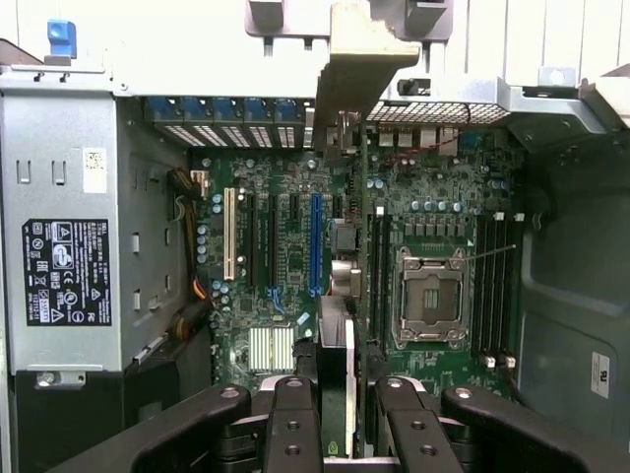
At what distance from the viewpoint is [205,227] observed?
0.369 metres

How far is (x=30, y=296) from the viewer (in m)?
0.228

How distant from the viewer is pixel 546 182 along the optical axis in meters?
0.350

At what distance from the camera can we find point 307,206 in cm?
37.5

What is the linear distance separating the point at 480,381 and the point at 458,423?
1.113 feet

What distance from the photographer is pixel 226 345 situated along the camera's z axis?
0.380m

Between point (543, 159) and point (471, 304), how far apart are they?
153 millimetres

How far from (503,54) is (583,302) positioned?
0.256 meters

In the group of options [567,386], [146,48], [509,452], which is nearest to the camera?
[509,452]

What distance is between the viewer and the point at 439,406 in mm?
104

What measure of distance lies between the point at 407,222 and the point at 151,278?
0.236 metres

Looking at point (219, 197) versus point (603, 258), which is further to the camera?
point (219, 197)

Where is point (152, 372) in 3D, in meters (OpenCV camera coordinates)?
(-0.106, 0.086, 0.253)

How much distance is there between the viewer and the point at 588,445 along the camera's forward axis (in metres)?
0.079

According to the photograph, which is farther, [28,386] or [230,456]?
[28,386]

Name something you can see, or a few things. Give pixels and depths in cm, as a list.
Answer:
- motherboard [433, 207]: 37.9 cm
- gpu [338, 379]: 11.8 cm

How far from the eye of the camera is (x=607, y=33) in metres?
0.394

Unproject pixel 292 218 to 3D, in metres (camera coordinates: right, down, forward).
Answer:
(-0.020, -0.022, 0.374)
